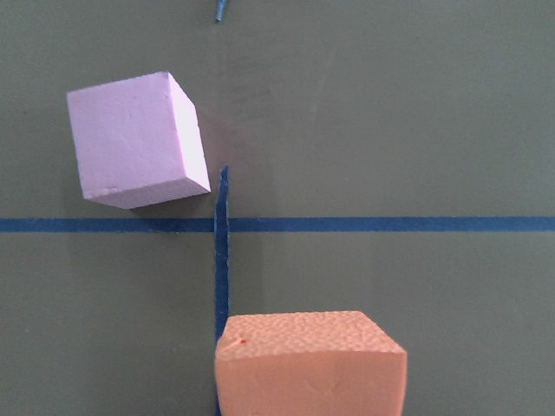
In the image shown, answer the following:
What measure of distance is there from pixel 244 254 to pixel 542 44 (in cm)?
25.4

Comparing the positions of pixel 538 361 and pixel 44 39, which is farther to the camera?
pixel 44 39

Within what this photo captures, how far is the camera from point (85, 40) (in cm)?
29.5

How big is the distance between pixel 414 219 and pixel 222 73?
0.169 metres

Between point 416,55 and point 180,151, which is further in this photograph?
point 416,55

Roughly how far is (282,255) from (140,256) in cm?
9.8

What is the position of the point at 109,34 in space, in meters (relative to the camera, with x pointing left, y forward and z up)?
(0.123, 0.295, 0.129)

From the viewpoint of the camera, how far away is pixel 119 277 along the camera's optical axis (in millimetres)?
277

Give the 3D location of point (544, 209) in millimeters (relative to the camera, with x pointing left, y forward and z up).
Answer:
(-179, 270, 0)

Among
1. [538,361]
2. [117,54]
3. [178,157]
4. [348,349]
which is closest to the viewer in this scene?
[348,349]

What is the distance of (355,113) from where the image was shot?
0.281 meters

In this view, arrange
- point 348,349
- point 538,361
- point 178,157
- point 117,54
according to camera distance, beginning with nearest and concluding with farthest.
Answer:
1. point 348,349
2. point 178,157
3. point 538,361
4. point 117,54

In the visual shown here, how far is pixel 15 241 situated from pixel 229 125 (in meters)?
0.172

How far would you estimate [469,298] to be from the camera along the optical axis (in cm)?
26.6

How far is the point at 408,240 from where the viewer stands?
27.1 cm

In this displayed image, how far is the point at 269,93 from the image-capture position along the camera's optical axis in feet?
0.934

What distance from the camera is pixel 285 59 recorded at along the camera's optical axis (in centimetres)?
28.6

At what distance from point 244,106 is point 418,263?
0.161 metres

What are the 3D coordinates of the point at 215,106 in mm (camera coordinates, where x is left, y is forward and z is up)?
(44, 286, 74)

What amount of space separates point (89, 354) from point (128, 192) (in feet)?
0.413

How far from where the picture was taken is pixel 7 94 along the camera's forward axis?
11.57 inches

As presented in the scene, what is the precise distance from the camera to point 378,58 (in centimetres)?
28.4
